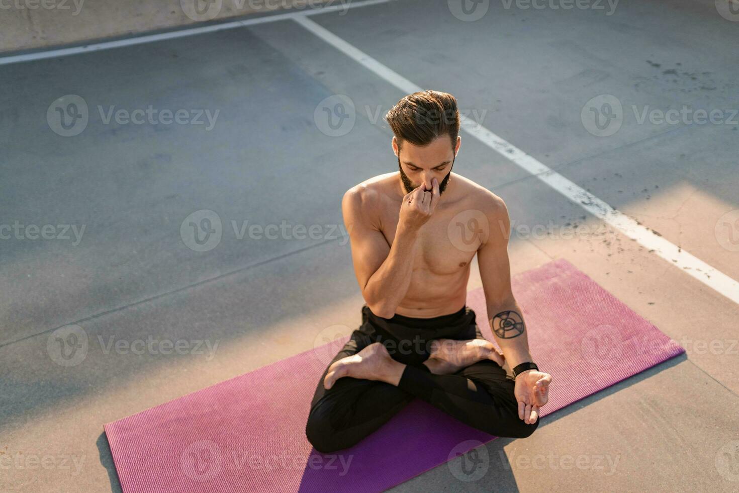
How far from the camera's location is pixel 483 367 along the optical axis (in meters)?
3.01

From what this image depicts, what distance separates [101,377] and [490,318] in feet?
6.74

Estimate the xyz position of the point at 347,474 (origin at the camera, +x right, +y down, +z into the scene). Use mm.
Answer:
(-97, 1008, 2873)

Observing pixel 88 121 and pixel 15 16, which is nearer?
pixel 88 121

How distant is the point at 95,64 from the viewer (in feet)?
22.9

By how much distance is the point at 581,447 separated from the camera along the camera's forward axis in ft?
9.89

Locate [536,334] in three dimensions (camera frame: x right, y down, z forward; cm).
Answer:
(93, 49, 360)

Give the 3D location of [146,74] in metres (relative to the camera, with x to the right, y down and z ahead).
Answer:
(-2.33, -1.79, 6.77)

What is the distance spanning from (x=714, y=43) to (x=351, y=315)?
5833 millimetres

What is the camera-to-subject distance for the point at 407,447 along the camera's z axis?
2.98m

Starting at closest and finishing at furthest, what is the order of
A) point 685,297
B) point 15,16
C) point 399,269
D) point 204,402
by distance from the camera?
point 399,269 → point 204,402 → point 685,297 → point 15,16

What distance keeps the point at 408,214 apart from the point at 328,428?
1042 millimetres

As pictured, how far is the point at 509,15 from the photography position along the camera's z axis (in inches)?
329

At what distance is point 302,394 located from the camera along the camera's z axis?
3285 millimetres

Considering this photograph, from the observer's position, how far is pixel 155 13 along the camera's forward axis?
7863 mm

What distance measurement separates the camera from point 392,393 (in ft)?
9.92

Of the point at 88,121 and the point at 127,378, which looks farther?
the point at 88,121

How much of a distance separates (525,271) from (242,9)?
596 cm

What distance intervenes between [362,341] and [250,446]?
28.0 inches

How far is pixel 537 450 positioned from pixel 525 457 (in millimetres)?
73

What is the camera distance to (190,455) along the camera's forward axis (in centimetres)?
298

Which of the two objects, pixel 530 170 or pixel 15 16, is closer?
pixel 530 170

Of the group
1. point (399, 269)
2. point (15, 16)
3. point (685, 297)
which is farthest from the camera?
point (15, 16)
